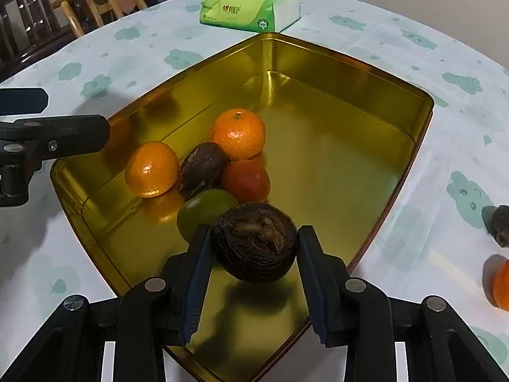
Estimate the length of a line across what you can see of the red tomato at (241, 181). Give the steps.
Real span: about 3.0 cm
Endpoints: (221, 181), (270, 181)
Apparent span = 270 - 221 = 49 px
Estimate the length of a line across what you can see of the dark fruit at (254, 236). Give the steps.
Real span: about 3.4 cm
Endpoints: (254, 203), (254, 282)
Apparent span = 282 - 203 = 79 px
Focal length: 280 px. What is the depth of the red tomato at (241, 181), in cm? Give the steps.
Depth = focal length * real span / apparent span = 280 * 3.0 / 49 = 17.1 cm
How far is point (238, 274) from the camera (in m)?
0.110
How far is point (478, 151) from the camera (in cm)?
20.6
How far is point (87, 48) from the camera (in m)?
0.398
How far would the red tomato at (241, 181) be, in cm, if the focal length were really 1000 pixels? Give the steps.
Depth = focal length * real span / apparent span = 1000 * 3.0 / 49 = 61.2 cm
